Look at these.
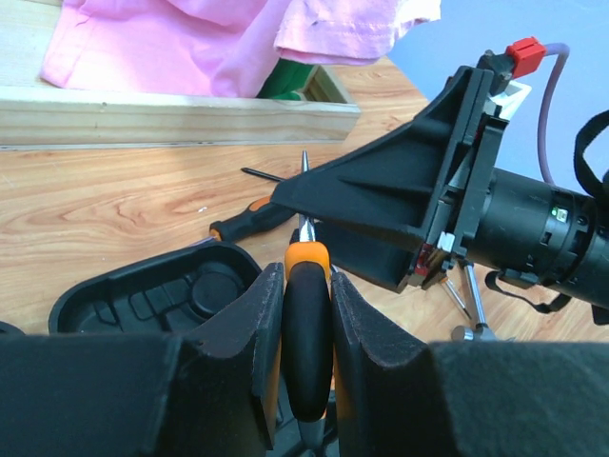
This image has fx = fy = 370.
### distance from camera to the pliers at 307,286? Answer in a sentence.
Measured from the camera, the pliers at 307,286 are 0.133 m away.

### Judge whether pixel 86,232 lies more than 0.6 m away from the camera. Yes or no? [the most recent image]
no

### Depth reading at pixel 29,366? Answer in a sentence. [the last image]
The distance between the lens and pixel 29,366 is 0.032 m.

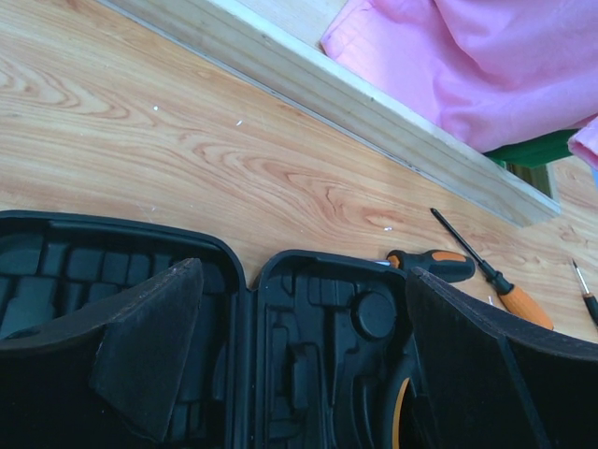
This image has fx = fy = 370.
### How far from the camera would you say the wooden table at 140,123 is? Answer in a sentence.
Along the camera's viewing axis, the wooden table at 140,123 is 0.253 m out.

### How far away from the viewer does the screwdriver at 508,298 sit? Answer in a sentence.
In camera coordinates, the screwdriver at 508,298 has a depth of 0.389 m.

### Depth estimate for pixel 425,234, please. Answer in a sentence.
Pixel 425,234 has a depth from the camera of 0.371 m.

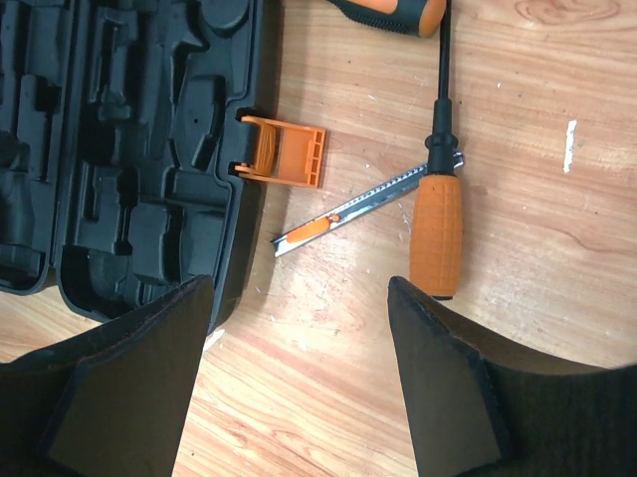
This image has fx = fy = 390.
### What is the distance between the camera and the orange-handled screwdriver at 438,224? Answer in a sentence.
The estimated depth of the orange-handled screwdriver at 438,224 from the camera is 0.194 m.

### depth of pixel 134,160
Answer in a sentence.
The picture puts pixel 134,160 at a depth of 0.273 m.

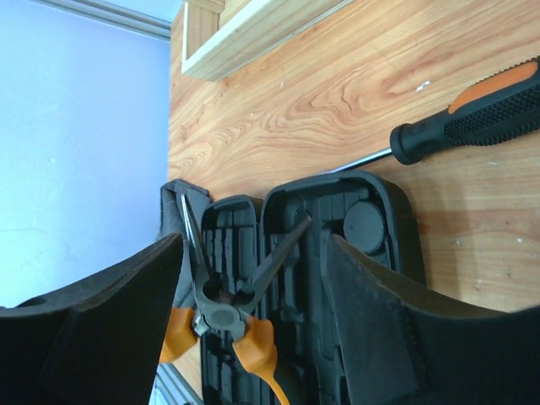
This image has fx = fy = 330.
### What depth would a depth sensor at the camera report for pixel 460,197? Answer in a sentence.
In camera coordinates, pixel 460,197 has a depth of 0.182 m.

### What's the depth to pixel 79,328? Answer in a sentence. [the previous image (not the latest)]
In camera coordinates, pixel 79,328 has a depth of 0.312 m.

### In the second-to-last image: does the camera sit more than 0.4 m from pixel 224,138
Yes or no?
no

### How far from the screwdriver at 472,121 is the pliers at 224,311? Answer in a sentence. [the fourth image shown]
The distance from the pliers at 224,311 to the screwdriver at 472,121 is 0.142 m.

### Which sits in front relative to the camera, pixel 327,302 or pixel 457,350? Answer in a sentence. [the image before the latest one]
When pixel 327,302 and pixel 457,350 are compared by distance to the camera, the closer is pixel 457,350.

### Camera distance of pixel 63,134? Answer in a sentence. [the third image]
The z-distance from the camera to pixel 63,134 is 0.275 m.

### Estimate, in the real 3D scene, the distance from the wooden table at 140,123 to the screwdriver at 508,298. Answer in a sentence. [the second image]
The vector from the wooden table at 140,123 to the screwdriver at 508,298 has a length of 0.390 m.

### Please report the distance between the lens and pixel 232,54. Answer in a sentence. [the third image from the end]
Along the camera's viewing axis, pixel 232,54 is 0.291 m out.

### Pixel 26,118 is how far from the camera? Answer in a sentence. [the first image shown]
The depth of pixel 26,118 is 0.286 m.

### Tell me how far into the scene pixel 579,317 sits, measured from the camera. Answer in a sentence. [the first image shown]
Looking through the camera, pixel 579,317 is about 0.495 m away.

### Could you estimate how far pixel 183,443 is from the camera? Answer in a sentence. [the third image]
Seen from the camera, pixel 183,443 lies at a depth of 0.278 m.

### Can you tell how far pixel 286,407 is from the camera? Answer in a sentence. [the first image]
Seen from the camera, pixel 286,407 lies at a depth of 0.264 m.

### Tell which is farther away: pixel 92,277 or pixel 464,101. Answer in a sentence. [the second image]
Depth comparison of pixel 92,277 and pixel 464,101: the farther is pixel 464,101.

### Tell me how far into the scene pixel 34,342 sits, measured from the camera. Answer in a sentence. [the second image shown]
The depth at pixel 34,342 is 0.065 m.

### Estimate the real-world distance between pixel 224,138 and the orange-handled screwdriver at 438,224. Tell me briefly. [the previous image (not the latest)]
Straight-line distance, pixel 224,138 to the orange-handled screwdriver at 438,224: 0.127 m.

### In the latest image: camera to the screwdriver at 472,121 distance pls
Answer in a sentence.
The camera is separated from the screwdriver at 472,121 by 0.152 m.

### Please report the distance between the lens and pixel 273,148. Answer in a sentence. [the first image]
The z-distance from the camera to pixel 273,148 is 0.440 m.

